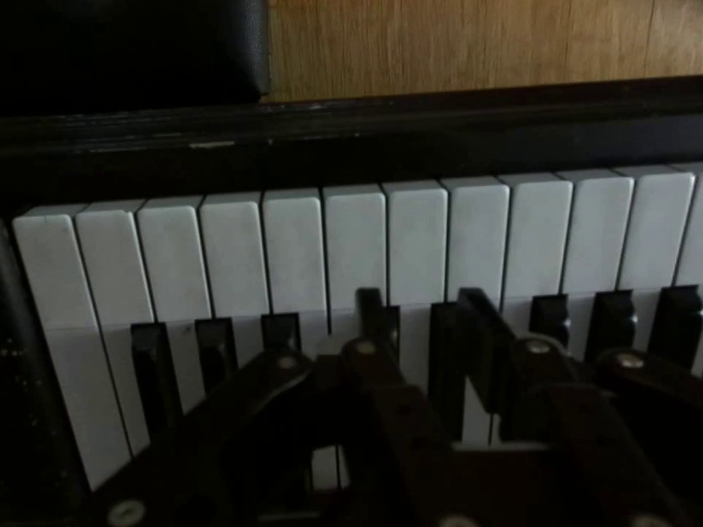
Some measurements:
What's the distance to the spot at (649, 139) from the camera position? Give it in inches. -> approximately 8.8 in
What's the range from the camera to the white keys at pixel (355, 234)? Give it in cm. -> approximately 20.7 cm
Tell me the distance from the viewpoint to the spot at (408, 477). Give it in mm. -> approximately 78 mm
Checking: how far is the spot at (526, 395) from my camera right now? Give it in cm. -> approximately 11.4 cm
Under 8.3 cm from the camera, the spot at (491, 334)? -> no
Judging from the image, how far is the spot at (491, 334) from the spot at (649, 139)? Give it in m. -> approximately 0.135 m
